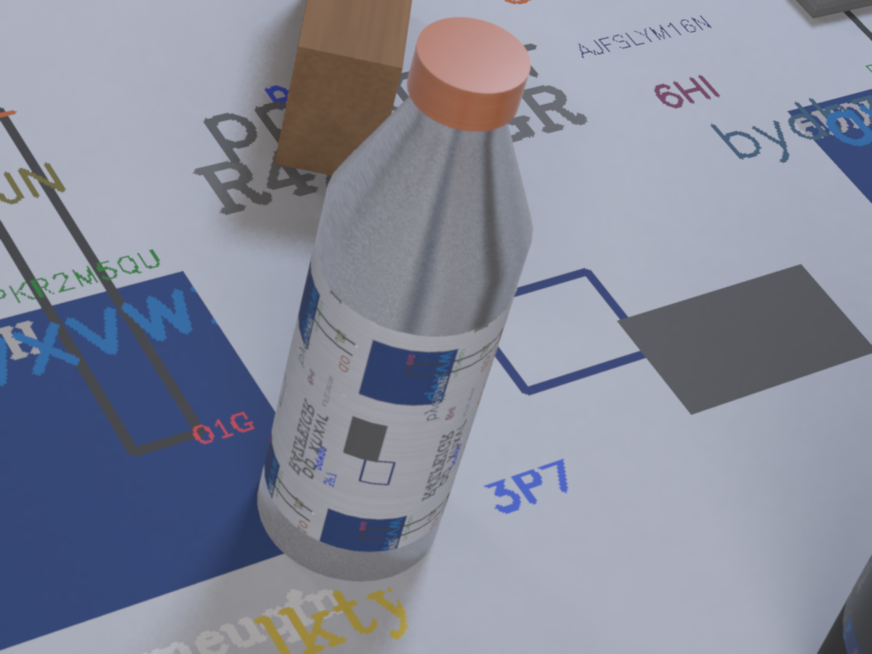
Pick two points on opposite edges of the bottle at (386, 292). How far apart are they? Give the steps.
True span: about 5.7 cm
Edges: (309, 268), (503, 329)
Apparent span = sqrt((503 - 309)^2 + (329 - 268)^2) = 203 px
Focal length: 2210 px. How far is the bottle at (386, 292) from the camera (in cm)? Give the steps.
Depth = focal length * true span / apparent span = 2210 * 5.7 / 203 = 62.1 cm
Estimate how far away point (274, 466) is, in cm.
66.8
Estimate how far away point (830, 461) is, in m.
0.755
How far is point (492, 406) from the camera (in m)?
0.741
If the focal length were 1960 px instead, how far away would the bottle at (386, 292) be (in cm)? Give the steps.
Depth = focal length * true span / apparent span = 1960 * 5.7 / 203 = 55.0 cm
